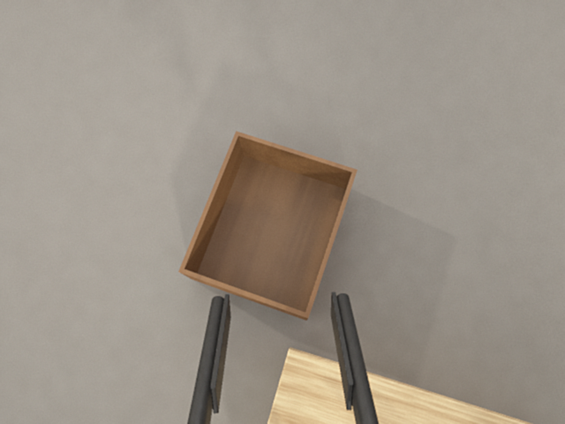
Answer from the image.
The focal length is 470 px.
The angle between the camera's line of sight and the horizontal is 75 degrees.
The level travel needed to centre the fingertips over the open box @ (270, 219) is 38 millimeters.
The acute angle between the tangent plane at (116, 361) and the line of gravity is 90 degrees.
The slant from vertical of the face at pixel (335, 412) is 90 degrees.
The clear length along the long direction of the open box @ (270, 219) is 63 millimeters.
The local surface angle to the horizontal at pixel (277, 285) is 0 degrees.
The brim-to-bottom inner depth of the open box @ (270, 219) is 24 millimeters.
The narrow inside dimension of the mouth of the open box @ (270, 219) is 53 millimeters.
